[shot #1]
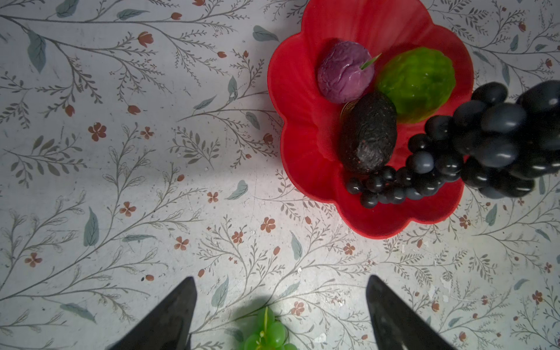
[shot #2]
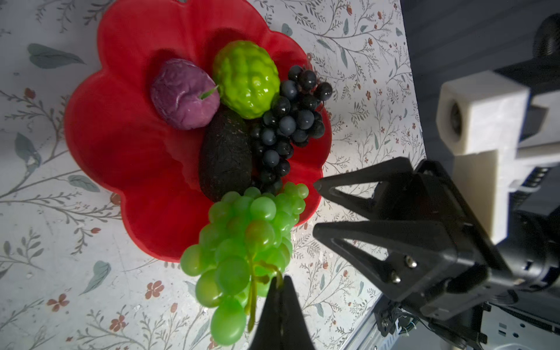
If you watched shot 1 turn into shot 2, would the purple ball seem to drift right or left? Left.
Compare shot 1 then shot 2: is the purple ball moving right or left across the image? Left.
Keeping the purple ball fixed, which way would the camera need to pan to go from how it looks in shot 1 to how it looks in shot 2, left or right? Right.
